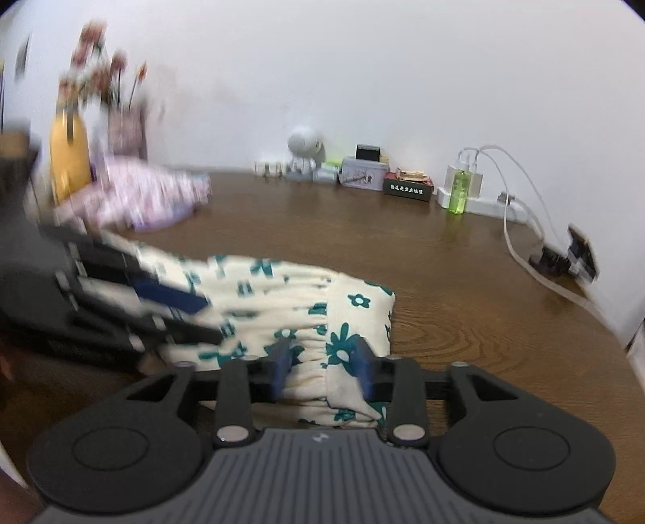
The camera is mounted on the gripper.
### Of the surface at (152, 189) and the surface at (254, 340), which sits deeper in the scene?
surface at (152, 189)

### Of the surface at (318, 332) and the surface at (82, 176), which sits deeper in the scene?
surface at (82, 176)

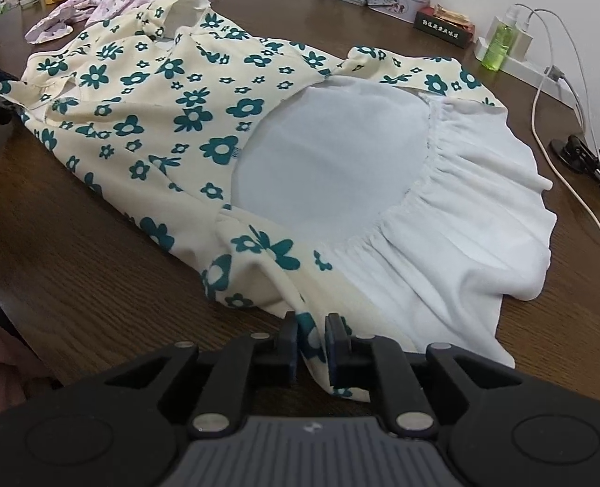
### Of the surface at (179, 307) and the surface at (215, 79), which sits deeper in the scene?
surface at (215, 79)

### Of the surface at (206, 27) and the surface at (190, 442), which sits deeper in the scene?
surface at (206, 27)

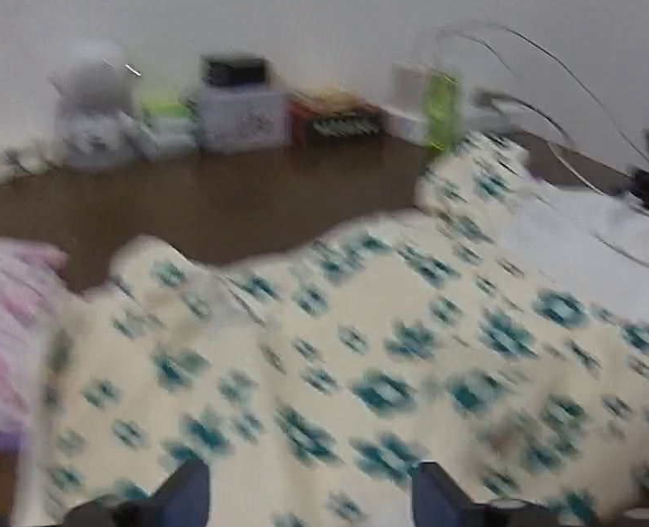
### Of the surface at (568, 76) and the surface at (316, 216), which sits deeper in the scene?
surface at (568, 76)

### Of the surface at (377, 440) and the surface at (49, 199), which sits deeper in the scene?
surface at (49, 199)

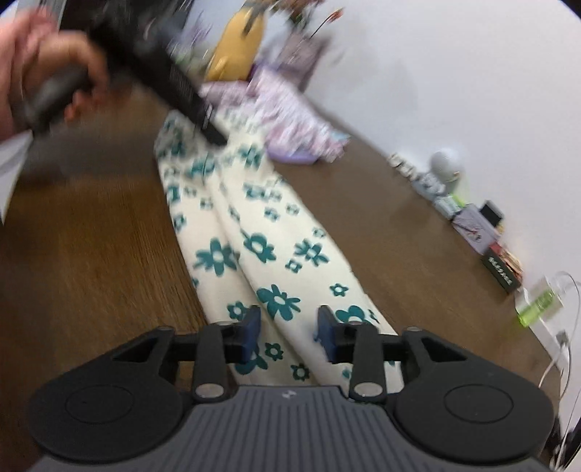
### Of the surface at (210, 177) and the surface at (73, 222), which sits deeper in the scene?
surface at (210, 177)

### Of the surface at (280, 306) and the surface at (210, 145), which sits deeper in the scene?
surface at (210, 145)

